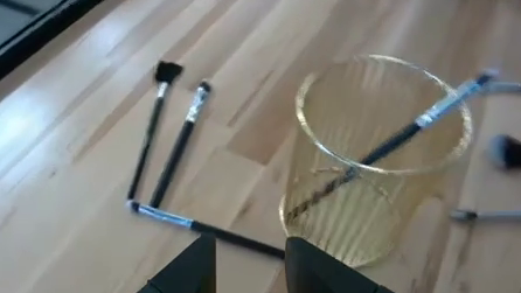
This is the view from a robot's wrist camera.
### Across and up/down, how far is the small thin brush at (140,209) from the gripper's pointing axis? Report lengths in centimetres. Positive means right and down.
[-6.8, +4.8]

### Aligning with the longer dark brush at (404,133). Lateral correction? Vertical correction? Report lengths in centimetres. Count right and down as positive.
[+7.8, -1.9]

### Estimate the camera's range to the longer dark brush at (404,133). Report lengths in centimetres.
18.3

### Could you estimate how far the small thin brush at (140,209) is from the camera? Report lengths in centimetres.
26.4

